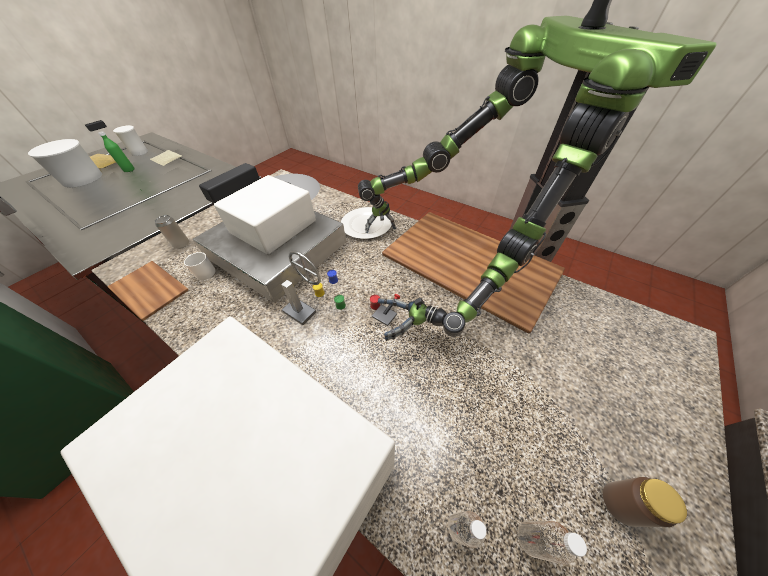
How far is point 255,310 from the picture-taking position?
3.723 ft

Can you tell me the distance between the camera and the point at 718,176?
1.882 m

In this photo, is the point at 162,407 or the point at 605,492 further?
the point at 605,492

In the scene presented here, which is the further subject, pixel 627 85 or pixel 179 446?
pixel 627 85

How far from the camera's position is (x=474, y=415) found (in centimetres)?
85.0

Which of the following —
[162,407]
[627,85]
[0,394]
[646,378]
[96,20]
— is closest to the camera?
[162,407]

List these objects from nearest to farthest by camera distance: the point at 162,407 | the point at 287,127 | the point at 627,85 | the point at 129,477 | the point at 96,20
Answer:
1. the point at 129,477
2. the point at 162,407
3. the point at 627,85
4. the point at 96,20
5. the point at 287,127

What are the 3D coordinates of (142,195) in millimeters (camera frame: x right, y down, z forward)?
(-1584, -607, 1791)

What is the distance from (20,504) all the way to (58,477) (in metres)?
0.209

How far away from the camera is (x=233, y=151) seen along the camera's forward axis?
3582 millimetres

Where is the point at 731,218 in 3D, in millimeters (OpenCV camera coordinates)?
(2514, -503, 1976)

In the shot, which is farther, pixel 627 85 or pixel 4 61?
pixel 4 61

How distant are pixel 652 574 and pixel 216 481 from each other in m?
0.975

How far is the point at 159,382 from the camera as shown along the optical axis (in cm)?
63.3

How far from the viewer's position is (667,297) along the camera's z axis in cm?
221.4

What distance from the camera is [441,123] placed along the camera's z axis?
8.923 ft

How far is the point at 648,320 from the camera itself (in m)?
1.057

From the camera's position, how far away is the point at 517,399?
0.878m

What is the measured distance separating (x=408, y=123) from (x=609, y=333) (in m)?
2.763

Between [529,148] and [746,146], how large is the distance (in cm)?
126.8

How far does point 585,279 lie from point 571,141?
202.0cm

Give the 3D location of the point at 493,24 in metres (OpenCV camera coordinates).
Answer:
(0.819, -1.972, 2.044)

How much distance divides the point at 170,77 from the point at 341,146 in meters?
1.844
